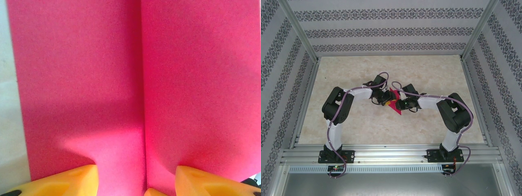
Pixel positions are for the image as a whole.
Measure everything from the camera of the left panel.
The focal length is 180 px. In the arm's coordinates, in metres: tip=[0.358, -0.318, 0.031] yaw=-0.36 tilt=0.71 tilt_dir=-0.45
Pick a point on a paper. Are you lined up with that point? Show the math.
Paper: at (84, 67)
Going straight down, the gripper lands at: (124, 161)
Offset right in the image ≈ -0.014 m
Offset up in the image ≈ 0.056 m
Image right, in the arm's axes = (cos(yaw), sin(yaw)) = (cos(-0.36), sin(-0.36)) = (0.936, -0.352)
Image up, in the arm's axes = (-sin(yaw), cos(yaw)) = (0.352, 0.936)
Move = offset right * image right + offset up * image up = -0.014 * (0.936, -0.352) + 0.056 * (0.352, 0.936) = (0.007, 0.057) m
Goal = tip + move = (0.358, -0.318) + (0.007, 0.057) = (0.365, -0.261) m
Distance to move = sqrt(0.007^2 + 0.057^2) = 0.057 m
Lined up (within 0.02 m)? 0.057 >= 0.02, so no
